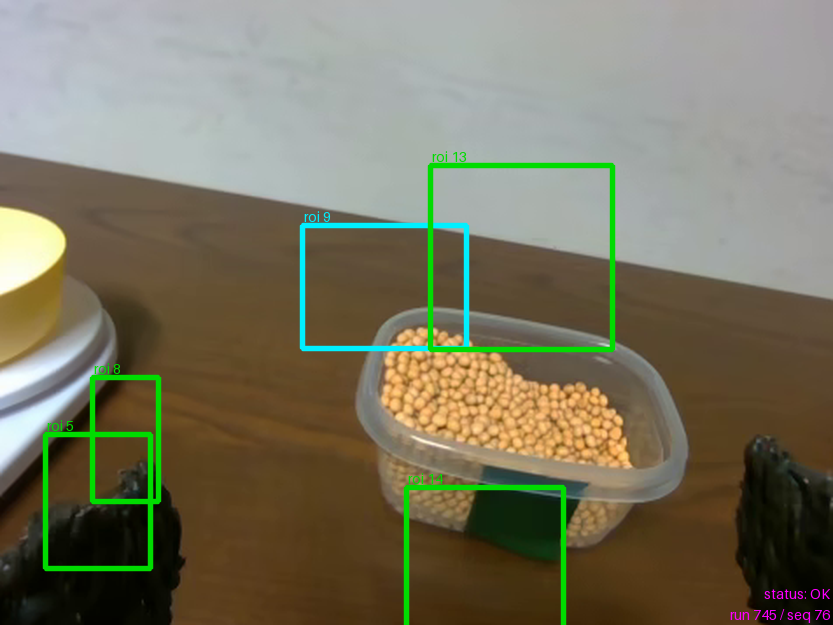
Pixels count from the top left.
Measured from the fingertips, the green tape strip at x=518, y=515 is 185 mm away.
